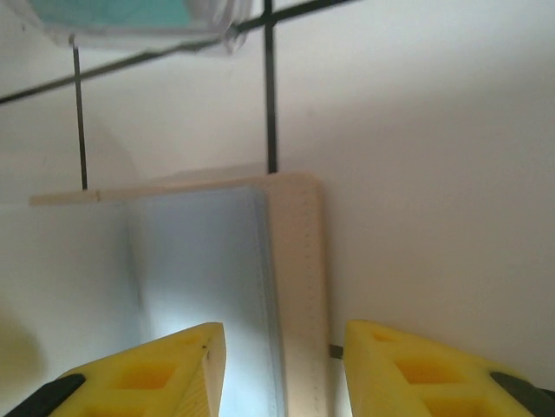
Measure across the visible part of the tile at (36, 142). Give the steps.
Physical size ≈ 4.8 cm
Opposite edges: (34, 97), (40, 193)
Apparent size = sqrt((40 - 34)^2 + (193 - 97)^2) = 96 px
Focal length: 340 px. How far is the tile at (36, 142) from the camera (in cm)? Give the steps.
Depth = focal length * physical size / apparent size = 340 * 4.8 / 96 = 17.0 cm
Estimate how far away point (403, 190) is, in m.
0.088
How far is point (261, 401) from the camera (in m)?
0.115
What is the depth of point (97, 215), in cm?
13.5
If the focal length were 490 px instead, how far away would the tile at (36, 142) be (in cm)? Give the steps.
Depth = focal length * physical size / apparent size = 490 * 4.8 / 96 = 24.5 cm
